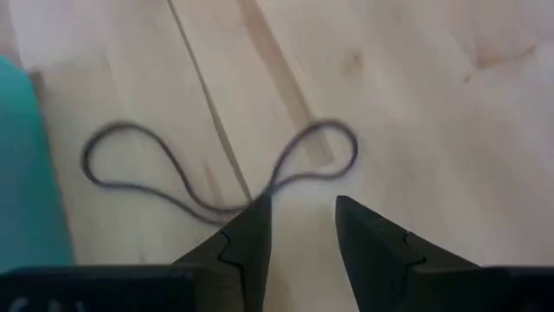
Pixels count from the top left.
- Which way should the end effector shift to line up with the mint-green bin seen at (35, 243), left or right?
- Easy: left.
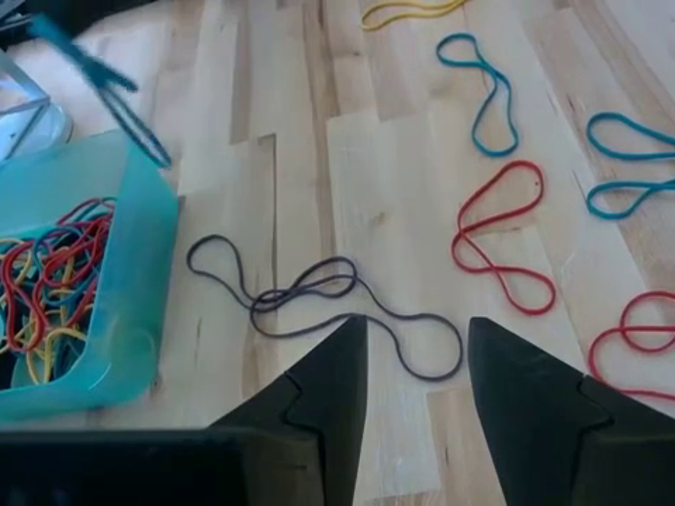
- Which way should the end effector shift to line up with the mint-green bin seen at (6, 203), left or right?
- Easy: left.
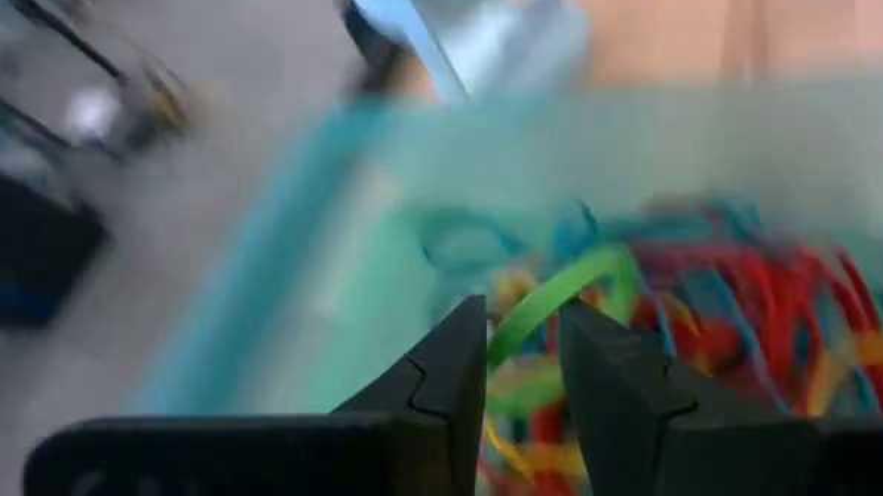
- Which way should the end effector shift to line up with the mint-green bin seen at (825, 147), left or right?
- Easy: right.
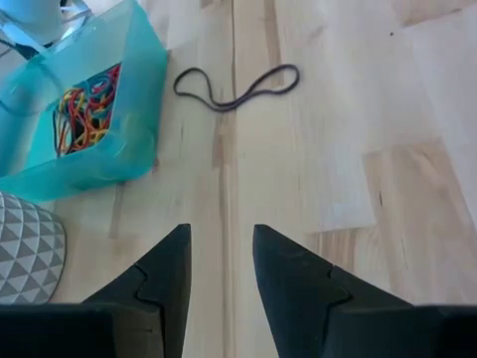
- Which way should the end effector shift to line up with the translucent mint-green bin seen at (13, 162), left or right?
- Easy: left.
